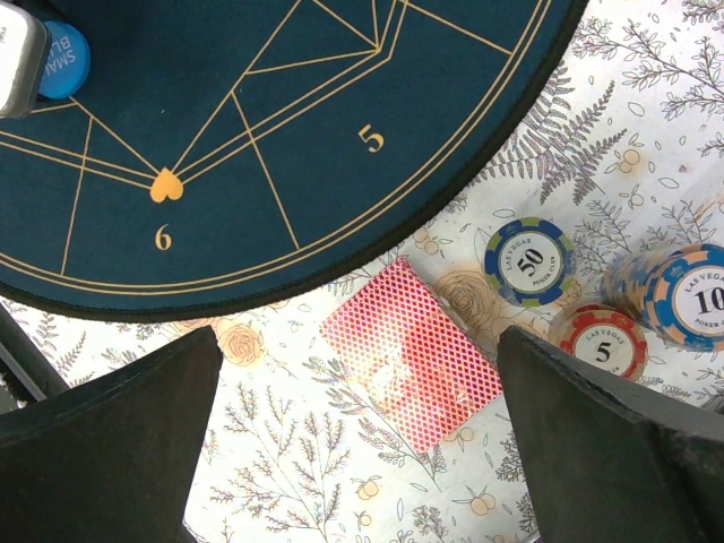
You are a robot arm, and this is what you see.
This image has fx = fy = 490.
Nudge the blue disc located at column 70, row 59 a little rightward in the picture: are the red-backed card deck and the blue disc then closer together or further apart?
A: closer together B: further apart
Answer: A
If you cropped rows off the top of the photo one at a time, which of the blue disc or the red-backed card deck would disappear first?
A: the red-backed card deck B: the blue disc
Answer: B
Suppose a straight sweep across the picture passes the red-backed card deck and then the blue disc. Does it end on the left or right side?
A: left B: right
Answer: A
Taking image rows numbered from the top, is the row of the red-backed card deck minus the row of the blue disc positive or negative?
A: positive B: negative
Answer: A
